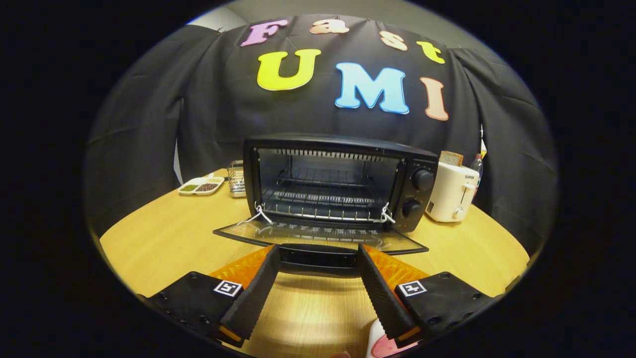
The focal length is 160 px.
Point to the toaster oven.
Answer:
(338, 181)

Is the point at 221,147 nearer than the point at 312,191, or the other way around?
the point at 312,191

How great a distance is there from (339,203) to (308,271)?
227 mm

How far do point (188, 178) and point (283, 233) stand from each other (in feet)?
2.875

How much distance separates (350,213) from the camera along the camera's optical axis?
1.028 ft

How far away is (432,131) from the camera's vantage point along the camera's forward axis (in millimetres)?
654

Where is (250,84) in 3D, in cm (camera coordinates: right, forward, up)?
(-34.9, 59.0, 56.4)

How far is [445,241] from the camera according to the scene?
0.250m

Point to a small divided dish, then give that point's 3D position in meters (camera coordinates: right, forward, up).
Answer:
[201,186], at (-0.405, 0.438, -0.002)

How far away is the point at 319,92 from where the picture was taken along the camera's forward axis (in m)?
0.615

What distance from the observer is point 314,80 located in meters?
0.595

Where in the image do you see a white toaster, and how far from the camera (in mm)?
(452, 191), 290 mm

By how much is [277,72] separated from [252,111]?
254 millimetres

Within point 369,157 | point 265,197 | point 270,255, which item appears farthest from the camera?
point 265,197

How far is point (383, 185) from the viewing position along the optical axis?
1.006ft

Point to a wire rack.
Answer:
(320, 199)

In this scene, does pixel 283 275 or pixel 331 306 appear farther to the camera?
pixel 283 275

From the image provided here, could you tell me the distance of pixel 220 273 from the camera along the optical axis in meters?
0.078

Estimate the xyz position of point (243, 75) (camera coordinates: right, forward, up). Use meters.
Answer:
(-0.405, 0.569, 0.648)

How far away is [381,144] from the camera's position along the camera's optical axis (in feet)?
0.849

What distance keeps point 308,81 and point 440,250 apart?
2.733 feet

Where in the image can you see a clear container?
(237, 178)
